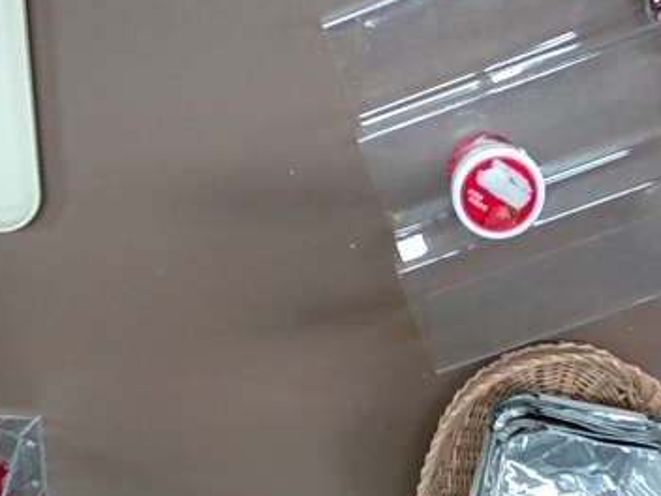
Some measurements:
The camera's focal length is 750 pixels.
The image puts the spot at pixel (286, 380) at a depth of 64.3 cm.
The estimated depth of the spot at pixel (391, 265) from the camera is 61.1 cm.
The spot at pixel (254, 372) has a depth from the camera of 64.4 cm.
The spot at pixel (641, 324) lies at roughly 60.0 cm from the camera.
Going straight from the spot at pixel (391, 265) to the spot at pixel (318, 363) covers 10.6 cm.
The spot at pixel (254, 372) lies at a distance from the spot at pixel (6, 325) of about 20.2 cm.
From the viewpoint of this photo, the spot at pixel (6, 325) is 65.3 cm away.
